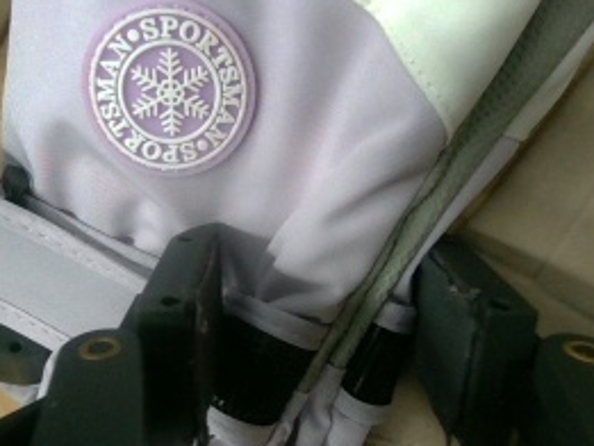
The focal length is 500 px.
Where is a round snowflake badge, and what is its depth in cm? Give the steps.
Position in the image: (171, 76)
Edges: (171, 3), (171, 171)
Size in pixels = 171 − 3 = 168 px
Physical size ≈ 2.9 cm
Depth = focal length × physical size / size in pixels = 500 × 2.9 / 168 = 8.6 cm
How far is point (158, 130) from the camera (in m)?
0.091
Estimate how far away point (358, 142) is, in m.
0.081
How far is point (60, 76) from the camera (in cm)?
9.5
